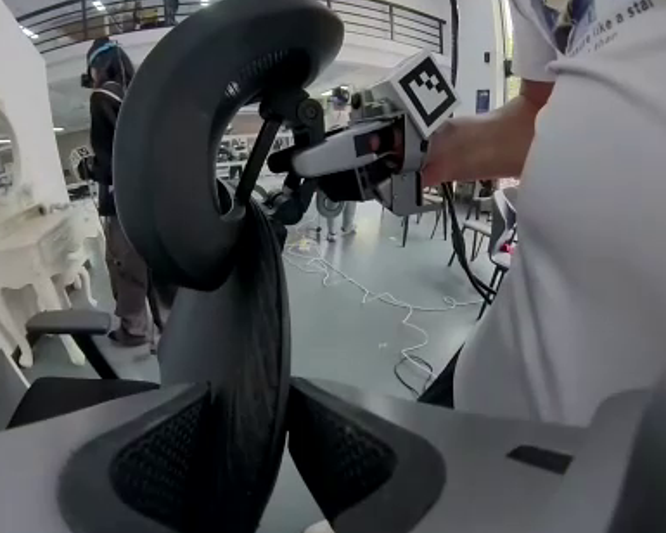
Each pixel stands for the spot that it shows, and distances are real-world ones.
Can you estimate how far the point at x=455, y=326 is from the point at x=296, y=250?
Answer: ~1.50 metres
What's the camera depth reading for the point at x=346, y=364?
Answer: ~1.34 metres
Depth of the point at x=42, y=189 from the viewer?
Answer: ~1.00 metres
When you look at this picture and think about how far things are from the camera, which would you say is nearer, the point at x=294, y=123 or the point at x=455, y=326?
Answer: The point at x=294, y=123
I want the one farther from the camera, the point at x=28, y=301 or the point at x=296, y=250.
Answer: The point at x=296, y=250
What's the distance to the point at x=402, y=341 from the camera position?
Answer: ~1.52 metres
